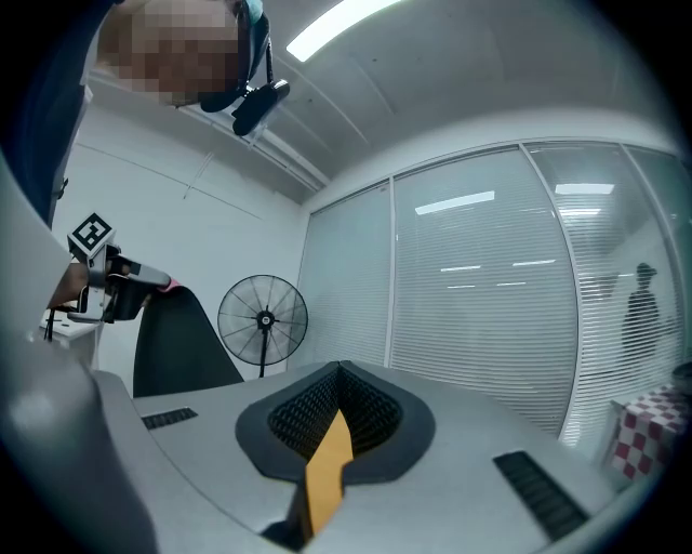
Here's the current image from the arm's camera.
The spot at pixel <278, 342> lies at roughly 1.33 m from the camera.
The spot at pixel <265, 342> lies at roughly 1.26 m from the camera.
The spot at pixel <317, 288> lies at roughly 1.49 m from the camera.
